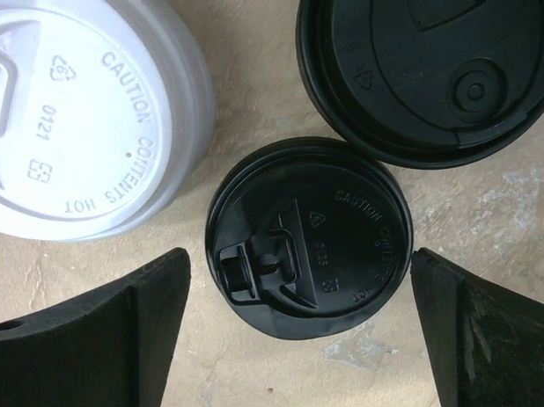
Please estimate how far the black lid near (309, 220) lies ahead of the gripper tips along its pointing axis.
0.4 in
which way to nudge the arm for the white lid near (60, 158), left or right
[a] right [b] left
[b] left
